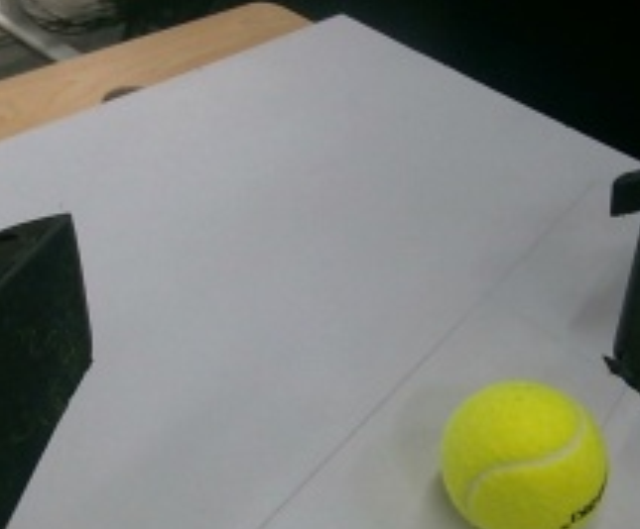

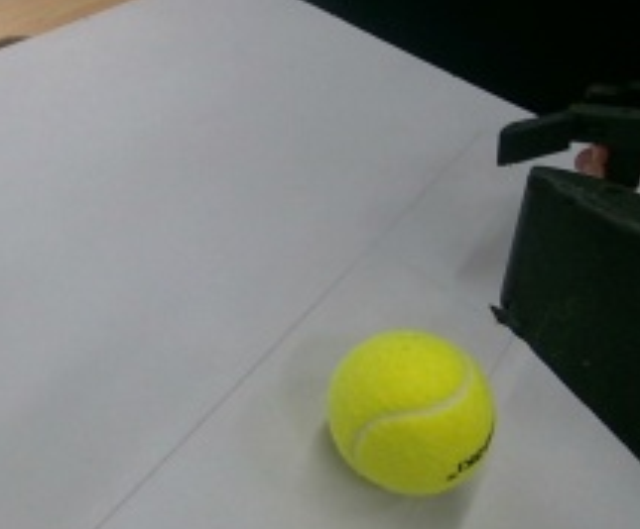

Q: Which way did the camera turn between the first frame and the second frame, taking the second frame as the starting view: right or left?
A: left
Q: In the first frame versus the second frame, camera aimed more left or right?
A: left
